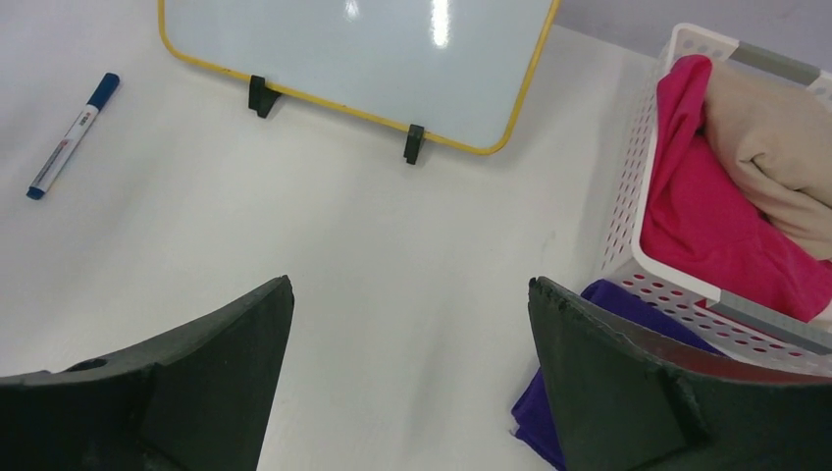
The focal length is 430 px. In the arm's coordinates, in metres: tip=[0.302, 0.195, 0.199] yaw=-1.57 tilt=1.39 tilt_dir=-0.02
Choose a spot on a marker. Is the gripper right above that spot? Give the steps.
Marker: at (59, 157)
Spot straight below the gripper: (387, 381)
Offset right in the image ≈ -0.290 m
Offset up in the image ≈ 0.177 m
Image right, in the arm's axes = (cos(yaw), sin(yaw)) = (cos(-1.57), sin(-1.57)) = (0.001, -1.000)
Image up, in the arm's axes = (-sin(yaw), cos(yaw)) = (1.000, 0.001)
Move = offset right * image right + offset up * image up = -0.290 * (0.001, -1.000) + 0.177 * (1.000, 0.001) = (0.177, 0.290) m
Goal = tip + move = (0.302, 0.195) + (0.177, 0.290) = (0.479, 0.485) m
Distance to move = sqrt(0.177^2 + 0.290^2) = 0.340 m
Lined up (within 0.02 m)? 0.340 >= 0.02, so no
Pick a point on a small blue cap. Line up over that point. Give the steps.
Small blue cap: at (108, 85)
Spot straight below the gripper: (387, 381)
Offset right in the image ≈ -0.275 m
Offset up in the image ≈ 0.261 m
Image right, in the arm's axes = (cos(yaw), sin(yaw)) = (cos(-1.57), sin(-1.57)) = (0.001, -1.000)
Image up, in the arm's axes = (-sin(yaw), cos(yaw)) = (1.000, 0.001)
Move = offset right * image right + offset up * image up = -0.275 * (0.001, -1.000) + 0.261 * (1.000, 0.001) = (0.261, 0.275) m
Goal = tip + move = (0.302, 0.195) + (0.261, 0.275) = (0.563, 0.470) m
Distance to move = sqrt(0.261^2 + 0.275^2) = 0.379 m
Already lined up (within 0.02 m)? 0.379 >= 0.02, so no
